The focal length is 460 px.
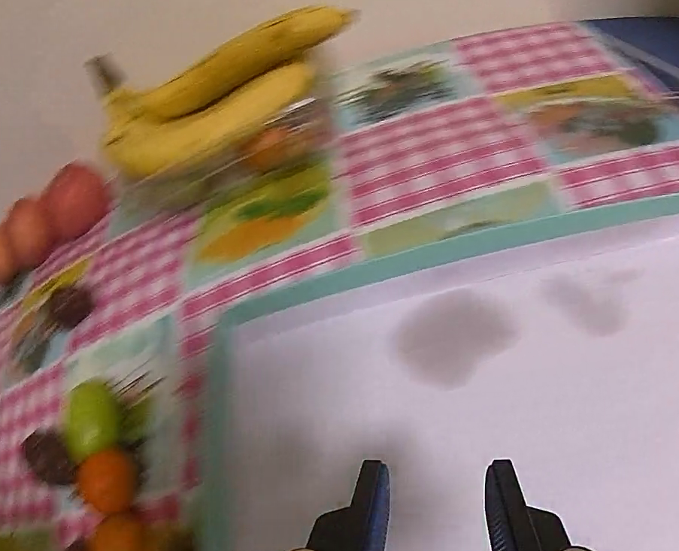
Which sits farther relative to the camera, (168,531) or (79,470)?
(79,470)

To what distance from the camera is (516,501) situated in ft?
0.270

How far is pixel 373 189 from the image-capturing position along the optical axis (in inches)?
11.24

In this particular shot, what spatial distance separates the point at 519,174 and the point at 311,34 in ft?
0.600

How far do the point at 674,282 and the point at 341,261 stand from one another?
0.175 meters

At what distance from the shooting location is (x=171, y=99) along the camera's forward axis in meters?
0.327

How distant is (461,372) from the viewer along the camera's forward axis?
0.640 feet

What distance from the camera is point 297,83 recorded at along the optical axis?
0.316 metres

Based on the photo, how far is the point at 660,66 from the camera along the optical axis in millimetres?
292

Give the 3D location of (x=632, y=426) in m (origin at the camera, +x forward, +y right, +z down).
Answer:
(0.151, 0.117, 0.059)

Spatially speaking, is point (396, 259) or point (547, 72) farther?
point (547, 72)

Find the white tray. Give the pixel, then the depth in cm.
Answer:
(583, 441), 15.6 cm

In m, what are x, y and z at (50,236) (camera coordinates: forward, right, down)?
(0.438, -0.322, -0.057)

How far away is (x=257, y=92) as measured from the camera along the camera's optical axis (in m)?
0.310

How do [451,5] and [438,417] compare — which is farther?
[451,5]

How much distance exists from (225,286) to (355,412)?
0.405ft

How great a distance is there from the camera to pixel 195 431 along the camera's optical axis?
0.234 metres

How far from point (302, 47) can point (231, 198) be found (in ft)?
0.412
